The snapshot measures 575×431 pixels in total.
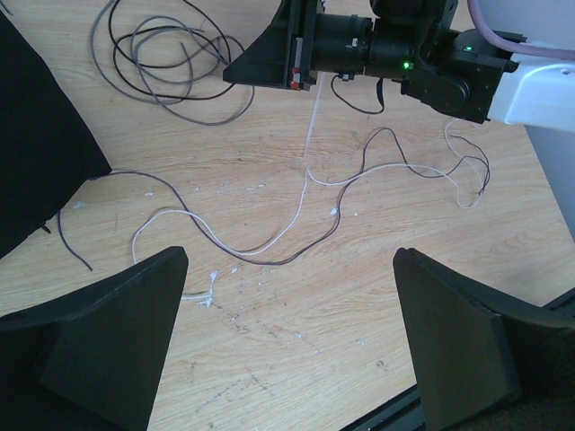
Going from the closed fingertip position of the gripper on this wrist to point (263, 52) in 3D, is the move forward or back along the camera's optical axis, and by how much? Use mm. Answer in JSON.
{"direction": "forward", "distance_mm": 153}

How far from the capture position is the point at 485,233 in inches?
23.25

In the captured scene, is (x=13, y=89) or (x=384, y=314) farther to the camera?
(x=384, y=314)

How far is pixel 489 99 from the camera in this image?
0.911 feet

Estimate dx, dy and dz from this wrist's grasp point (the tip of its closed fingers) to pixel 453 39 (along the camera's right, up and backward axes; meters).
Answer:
(0.140, 0.161, -0.133)

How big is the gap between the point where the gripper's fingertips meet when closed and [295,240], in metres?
0.290

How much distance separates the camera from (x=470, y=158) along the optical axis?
625 mm

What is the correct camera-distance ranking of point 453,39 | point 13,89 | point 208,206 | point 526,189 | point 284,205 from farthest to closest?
point 526,189 → point 284,205 → point 208,206 → point 13,89 → point 453,39

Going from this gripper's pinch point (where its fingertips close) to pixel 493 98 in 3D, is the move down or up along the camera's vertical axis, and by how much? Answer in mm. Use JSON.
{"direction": "up", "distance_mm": 111}

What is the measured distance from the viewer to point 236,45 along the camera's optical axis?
18.82 inches

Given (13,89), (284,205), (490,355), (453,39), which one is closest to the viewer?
(490,355)

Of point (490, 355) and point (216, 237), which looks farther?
point (216, 237)

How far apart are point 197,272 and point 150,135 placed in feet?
0.540

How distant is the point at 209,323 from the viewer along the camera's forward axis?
371 mm

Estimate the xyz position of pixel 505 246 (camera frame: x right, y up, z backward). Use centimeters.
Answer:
(37.6, -5.2, -60.3)

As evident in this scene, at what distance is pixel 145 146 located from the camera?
392 mm

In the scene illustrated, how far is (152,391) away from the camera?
0.115 metres

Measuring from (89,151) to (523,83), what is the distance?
38.1 cm

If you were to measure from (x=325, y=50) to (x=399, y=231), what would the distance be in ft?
1.000

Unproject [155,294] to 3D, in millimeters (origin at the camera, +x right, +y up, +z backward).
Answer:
(-44, -26, -117)

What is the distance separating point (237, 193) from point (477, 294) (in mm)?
353

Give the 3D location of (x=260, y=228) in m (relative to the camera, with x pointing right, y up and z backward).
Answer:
(-0.033, -0.015, -0.424)

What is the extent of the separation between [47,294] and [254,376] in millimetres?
218

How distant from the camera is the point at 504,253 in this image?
598mm

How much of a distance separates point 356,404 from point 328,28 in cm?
40.3

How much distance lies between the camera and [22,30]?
36.9 cm
